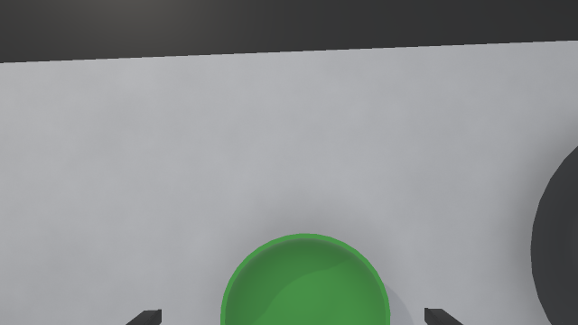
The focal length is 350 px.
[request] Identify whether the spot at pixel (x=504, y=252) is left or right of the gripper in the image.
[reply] Right
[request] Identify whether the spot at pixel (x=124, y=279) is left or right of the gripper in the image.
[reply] Left
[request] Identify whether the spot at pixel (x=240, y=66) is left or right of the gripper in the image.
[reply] Left
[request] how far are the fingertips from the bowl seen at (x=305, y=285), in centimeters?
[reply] Approximately 11.6 centimeters
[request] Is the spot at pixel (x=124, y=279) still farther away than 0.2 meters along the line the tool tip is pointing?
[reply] Nope
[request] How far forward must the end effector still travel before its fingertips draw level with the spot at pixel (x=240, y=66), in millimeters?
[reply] Approximately 114 millimeters
